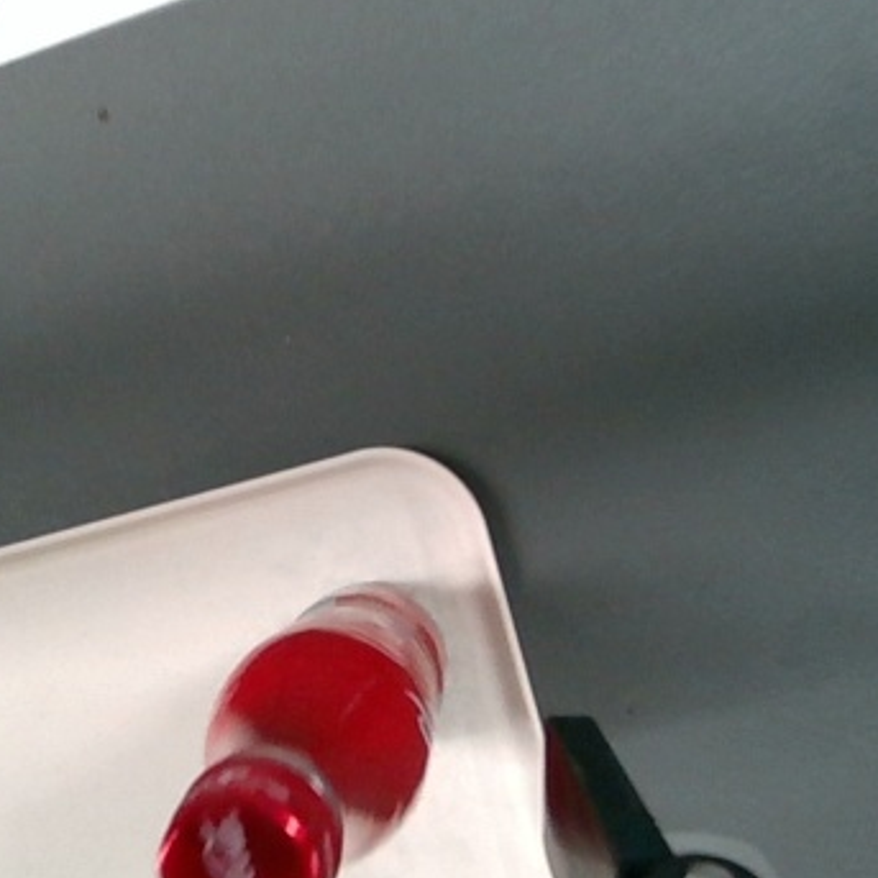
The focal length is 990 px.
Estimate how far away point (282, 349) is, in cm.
34.1
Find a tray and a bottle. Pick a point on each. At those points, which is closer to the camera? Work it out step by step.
Tray: pixel (78, 651), depth ≈ 34.2 cm
Bottle: pixel (323, 718), depth ≈ 19.9 cm
Comparison: 19.9 < 34.2
Answer: bottle
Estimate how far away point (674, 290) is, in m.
0.326
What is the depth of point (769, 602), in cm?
31.4
